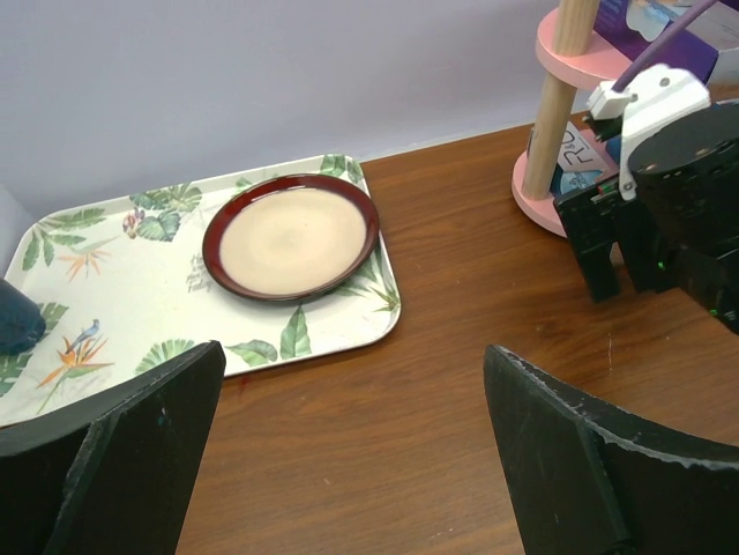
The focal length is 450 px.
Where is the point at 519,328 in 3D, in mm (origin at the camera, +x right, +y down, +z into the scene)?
(140, 47, 442)

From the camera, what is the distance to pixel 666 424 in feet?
1.224

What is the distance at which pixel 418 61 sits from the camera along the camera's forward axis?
576 mm

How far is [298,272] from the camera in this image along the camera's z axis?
1.621 feet

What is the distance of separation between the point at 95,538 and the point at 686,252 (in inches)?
11.36

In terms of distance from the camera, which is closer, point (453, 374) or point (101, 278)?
point (453, 374)

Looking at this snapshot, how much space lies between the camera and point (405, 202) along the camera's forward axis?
570 millimetres

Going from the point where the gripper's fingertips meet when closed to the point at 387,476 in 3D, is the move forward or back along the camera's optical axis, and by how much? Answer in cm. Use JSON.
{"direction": "forward", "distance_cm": 22.0}

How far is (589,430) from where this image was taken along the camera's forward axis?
80 mm

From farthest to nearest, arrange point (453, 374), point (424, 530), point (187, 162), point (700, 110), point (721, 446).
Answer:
point (187, 162)
point (453, 374)
point (424, 530)
point (700, 110)
point (721, 446)

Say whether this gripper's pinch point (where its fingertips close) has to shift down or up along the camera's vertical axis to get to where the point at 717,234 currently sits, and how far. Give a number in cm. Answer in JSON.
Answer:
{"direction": "up", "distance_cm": 4.8}

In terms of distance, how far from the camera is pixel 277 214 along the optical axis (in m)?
0.552

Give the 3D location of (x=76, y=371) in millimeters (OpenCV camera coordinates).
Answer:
(-304, 92, 451)

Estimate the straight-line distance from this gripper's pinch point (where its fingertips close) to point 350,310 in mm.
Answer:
320

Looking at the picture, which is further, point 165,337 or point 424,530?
point 165,337

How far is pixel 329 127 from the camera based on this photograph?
0.616 m

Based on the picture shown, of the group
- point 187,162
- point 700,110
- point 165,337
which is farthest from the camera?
point 187,162

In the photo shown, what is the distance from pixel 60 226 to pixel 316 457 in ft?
1.591

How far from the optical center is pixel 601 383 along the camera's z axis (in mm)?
400

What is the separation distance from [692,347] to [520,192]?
0.766 feet

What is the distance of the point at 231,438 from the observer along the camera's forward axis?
40.0cm

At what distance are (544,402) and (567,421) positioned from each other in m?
0.011

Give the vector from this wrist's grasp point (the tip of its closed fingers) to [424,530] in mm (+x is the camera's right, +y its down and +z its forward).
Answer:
(44, 165, 193)

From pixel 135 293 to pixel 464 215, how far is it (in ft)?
1.294

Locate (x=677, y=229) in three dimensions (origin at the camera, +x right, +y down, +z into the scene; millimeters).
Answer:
(155, -27, 230)

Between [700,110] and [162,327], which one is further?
[162,327]

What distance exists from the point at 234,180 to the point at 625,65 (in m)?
0.470
